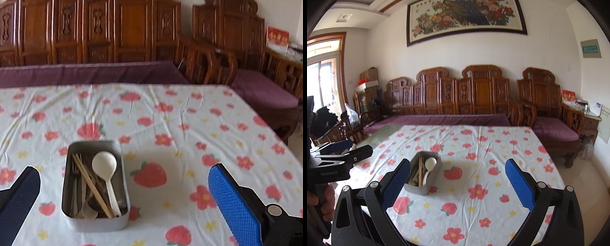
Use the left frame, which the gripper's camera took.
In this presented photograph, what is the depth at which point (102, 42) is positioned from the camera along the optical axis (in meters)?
1.346

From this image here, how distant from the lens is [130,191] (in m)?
0.439

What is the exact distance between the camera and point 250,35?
1523 millimetres

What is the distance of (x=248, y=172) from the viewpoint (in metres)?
0.515

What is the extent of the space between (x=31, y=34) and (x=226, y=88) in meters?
1.318

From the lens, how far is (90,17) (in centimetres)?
126.8

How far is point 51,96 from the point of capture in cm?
72.7

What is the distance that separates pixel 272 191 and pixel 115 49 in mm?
1278

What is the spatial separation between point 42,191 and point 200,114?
0.556 m

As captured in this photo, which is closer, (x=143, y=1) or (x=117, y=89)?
(x=117, y=89)

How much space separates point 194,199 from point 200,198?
15 mm

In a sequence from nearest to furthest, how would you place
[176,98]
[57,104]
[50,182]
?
[50,182] < [57,104] < [176,98]

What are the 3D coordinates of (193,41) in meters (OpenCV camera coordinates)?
(0.273, -0.498, 1.229)

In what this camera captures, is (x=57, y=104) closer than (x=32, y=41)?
Yes

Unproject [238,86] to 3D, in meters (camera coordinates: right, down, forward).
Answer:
(0.527, -0.208, 1.184)

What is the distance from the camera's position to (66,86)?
0.802m

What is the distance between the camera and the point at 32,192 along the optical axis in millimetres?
95

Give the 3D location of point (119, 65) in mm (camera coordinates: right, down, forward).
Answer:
(-205, -383, 1348)

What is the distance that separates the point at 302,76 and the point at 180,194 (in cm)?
133.0

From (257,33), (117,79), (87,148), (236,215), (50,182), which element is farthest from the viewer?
(257,33)

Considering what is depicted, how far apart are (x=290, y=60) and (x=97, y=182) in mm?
1603

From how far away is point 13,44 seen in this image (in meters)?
1.203

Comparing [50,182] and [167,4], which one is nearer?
[50,182]
